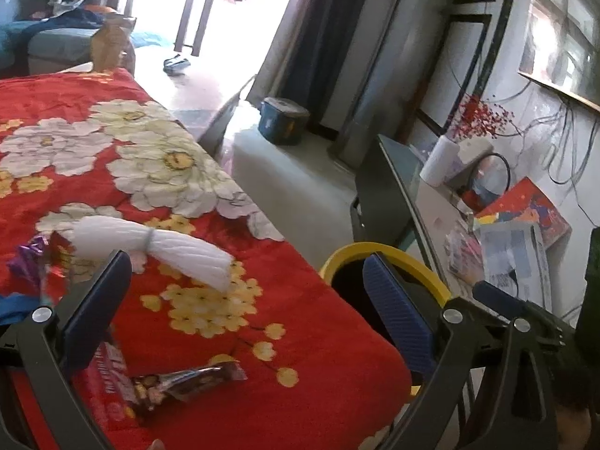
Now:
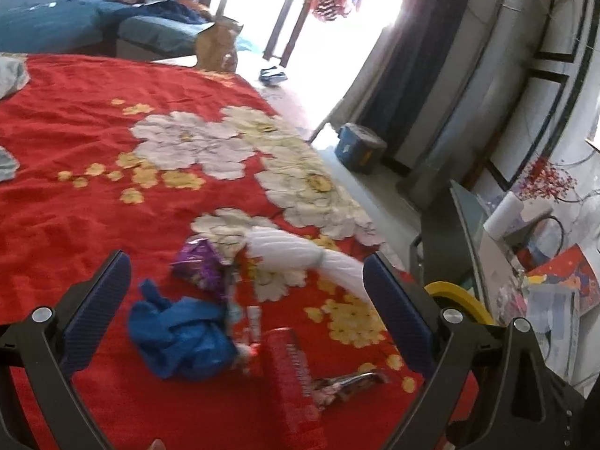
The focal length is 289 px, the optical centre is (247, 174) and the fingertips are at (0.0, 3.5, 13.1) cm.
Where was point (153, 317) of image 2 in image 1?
out of view
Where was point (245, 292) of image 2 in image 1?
[57, 283]
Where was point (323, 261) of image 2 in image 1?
[150, 243]
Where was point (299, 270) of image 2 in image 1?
[129, 255]
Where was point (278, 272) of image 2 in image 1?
[107, 260]
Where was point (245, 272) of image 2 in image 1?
[59, 263]
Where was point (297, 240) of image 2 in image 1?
[122, 224]
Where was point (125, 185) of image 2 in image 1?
out of view
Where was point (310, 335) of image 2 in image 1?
[143, 326]
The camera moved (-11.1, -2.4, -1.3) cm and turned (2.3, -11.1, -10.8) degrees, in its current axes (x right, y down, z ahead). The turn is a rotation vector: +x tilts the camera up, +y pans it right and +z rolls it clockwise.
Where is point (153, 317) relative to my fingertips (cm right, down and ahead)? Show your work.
Same point in image 1: out of view, so can't triangulate
Depth ~ 15.9 cm
Right of the camera ~ -6.0 cm
Down from the camera ~ 9.0 cm
From the fingertips = (right, down, depth) - fingertips = (-6.0, 9.0, 15.9) - (0.0, 3.5, 13.1) = (-6.0, 5.5, 2.8) cm
Would the fingertips close on that exact spot? no
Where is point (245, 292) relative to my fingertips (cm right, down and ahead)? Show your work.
Same point in image 1: (57, 283)
Lens distortion: too large to triangulate
Depth ~ 19.1 cm
Right of the camera ~ -0.1 cm
Down from the camera ~ 8.3 cm
From the fingertips = (right, down, depth) - fingertips = (-0.1, 8.3, 19.1) - (0.0, 3.5, 13.1) = (-0.1, 4.8, 6.0) cm
Would the fingertips close on that exact spot? no
